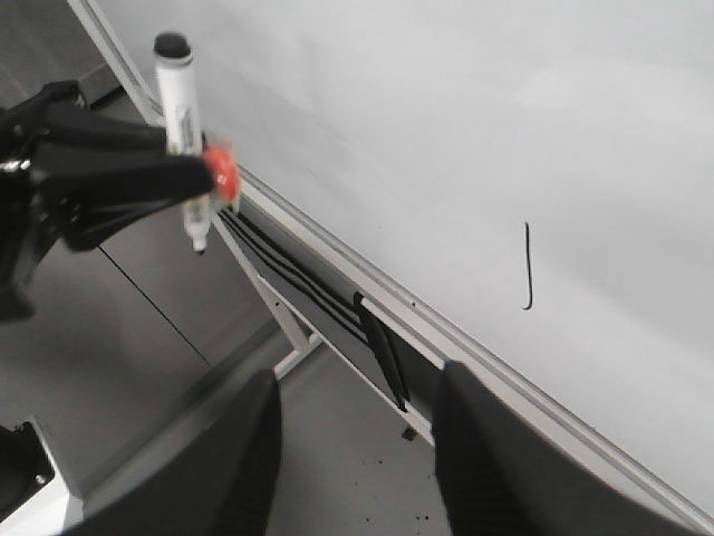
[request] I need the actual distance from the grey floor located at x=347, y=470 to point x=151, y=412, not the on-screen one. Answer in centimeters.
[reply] around 51.0 cm
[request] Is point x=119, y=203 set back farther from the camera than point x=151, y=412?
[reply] no
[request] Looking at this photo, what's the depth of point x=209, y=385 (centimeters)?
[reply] around 143.5 cm
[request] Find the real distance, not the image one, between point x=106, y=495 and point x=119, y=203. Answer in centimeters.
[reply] around 137.0 cm
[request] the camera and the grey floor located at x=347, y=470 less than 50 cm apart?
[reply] no
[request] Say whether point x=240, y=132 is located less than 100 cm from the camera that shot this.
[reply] yes
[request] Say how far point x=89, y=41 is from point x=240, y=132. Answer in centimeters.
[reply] around 47.8 cm
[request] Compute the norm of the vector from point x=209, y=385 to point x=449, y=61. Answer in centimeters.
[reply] around 135.7 cm
